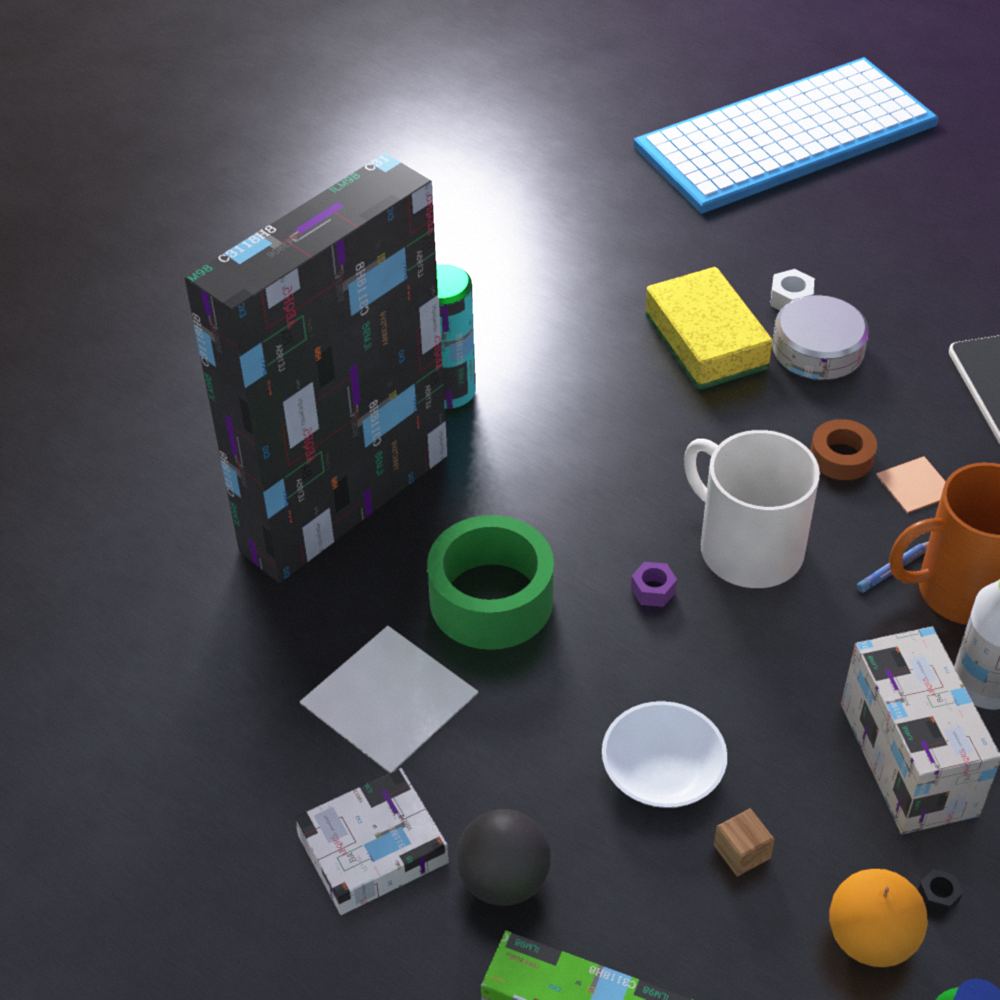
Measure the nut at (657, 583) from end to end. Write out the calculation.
True size ≈ 3.6 cm
Endpoints: (631, 582), (675, 585)
Size in pixels = √((675 − 631)² + (585 − 582)²) = 44 px
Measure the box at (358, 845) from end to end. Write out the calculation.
True size ≈ 8.9 cm
Endpoints: (315, 867), (427, 812)
Size in pixels = √((427 − 315)² + (867 − 812)²) = 125 px
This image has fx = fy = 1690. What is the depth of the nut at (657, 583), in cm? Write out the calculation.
Distance from the camera = focal length × true size ÷ size in pixels = 1690 × 3.6 ÷ 44 = 138.3 cm
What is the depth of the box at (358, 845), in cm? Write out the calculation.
Distance from the camera = focal length × true size ÷ size in pixels = 1690 × 8.9 ÷ 125 = 120.3 cm
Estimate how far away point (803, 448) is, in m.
1.360
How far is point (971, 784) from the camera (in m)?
1.202
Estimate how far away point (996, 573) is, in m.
1.312
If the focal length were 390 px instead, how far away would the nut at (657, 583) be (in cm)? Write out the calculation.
Distance from the camera = focal length × true size ÷ size in pixels = 390 × 3.6 ÷ 44 = 31.9 cm
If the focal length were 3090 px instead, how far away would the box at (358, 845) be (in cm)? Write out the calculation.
Distance from the camera = focal length × true size ÷ size in pixels = 3090 × 8.9 ÷ 125 = 220.0 cm
